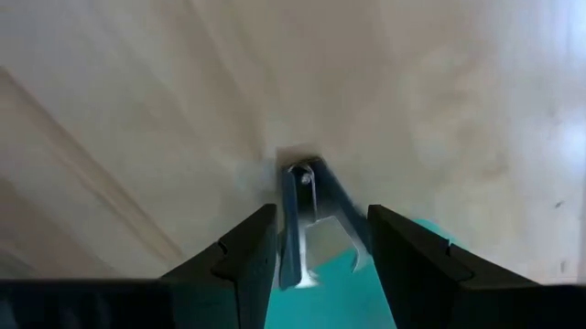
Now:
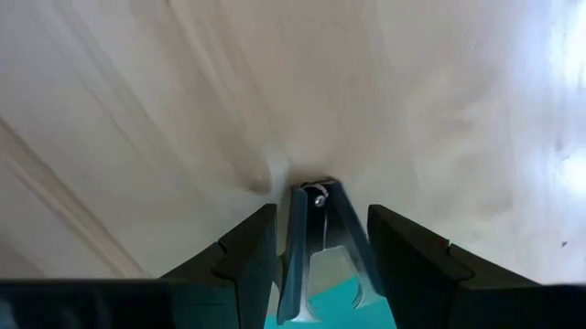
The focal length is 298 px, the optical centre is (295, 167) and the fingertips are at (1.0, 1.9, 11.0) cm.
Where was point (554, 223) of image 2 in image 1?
[547, 186]
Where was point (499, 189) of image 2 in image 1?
[494, 156]
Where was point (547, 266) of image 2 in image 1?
[541, 227]
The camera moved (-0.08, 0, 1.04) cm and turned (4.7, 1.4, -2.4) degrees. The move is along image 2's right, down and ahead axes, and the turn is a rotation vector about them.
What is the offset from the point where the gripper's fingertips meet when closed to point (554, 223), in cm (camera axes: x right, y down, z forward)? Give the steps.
Match in image 1: (547, 186)
Lens distortion: small
Corrected for the turn = (547, 186) rotated by (-4.7, -1.4, 2.4) degrees = (536, 220)
Parallax in x = 536 - 554 = -18 px
Pixels from centre = 536 - 295 = 241 px
Depth = (focal length × move right - pixels from centre × move ahead) / parallax = (298 × (-0.08) - 241 × 1.04) / (-18) = (-23.84 - 250.64) / (-18) = -274.48 / (-18) = 15.2 cm
Right of the camera ≈ 13.4 cm
Down from the camera ≈ 2.9 cm
Offset = (right, down, depth) - fingertips = (13.4, 2.9, 15.2) - (1.0, 1.9, 11.0) = (12.4, 1.0, 4.2) cm
Between the fingers? no
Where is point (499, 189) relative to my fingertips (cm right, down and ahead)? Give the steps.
Match in image 1: (494, 156)
Lens distortion: small
Corrected for the turn = (494, 156) rotated by (-4.7, -1.4, 2.4) degrees = (484, 189)
Parallax in x = 484 - 499 = -15 px
Pixels from centre = 484 - 295 = 189 px
Depth = (focal length × move right - pixels from centre × move ahead) / parallax = (298 × (-0.08) - 189 × 1.04) / (-15) = (-23.84 - 196.56) / (-15) = -220.4 / (-15) = 14.7 cm
Right of the camera = (x - centre x) × depth / focal length = (499 - 295) × 14.7 / 298 = 10.1 cm
Down from the camera = (y - centre y) × depth / focal length = (189 - 167) × 14.7 / 298 = 1.1 cm
Offset = (right, down, depth) - fingertips = (10.1, 1.1, 14.7) - (1.0, 1.9, 11.0) = (9.1, -0.8, 3.7) cm
Between the fingers? no
